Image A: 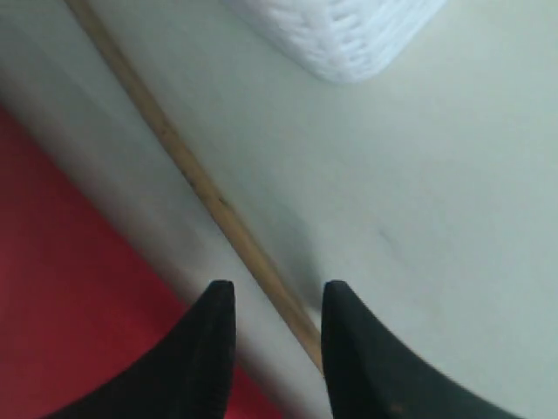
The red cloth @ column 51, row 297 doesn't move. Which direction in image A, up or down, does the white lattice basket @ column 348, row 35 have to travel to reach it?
down

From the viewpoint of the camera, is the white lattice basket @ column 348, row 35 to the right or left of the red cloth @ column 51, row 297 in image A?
right

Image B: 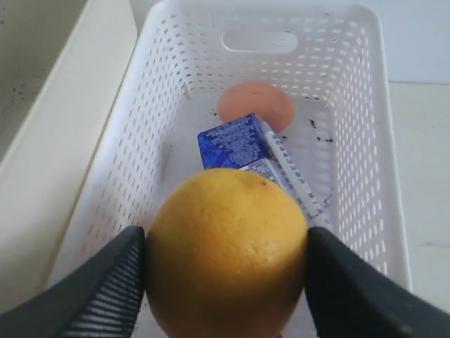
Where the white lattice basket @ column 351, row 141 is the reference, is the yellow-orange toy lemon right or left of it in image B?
left

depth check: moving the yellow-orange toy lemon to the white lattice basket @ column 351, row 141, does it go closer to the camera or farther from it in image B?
farther

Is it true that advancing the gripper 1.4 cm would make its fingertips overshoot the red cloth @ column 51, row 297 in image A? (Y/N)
N

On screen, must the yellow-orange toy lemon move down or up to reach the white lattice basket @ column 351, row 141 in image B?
up

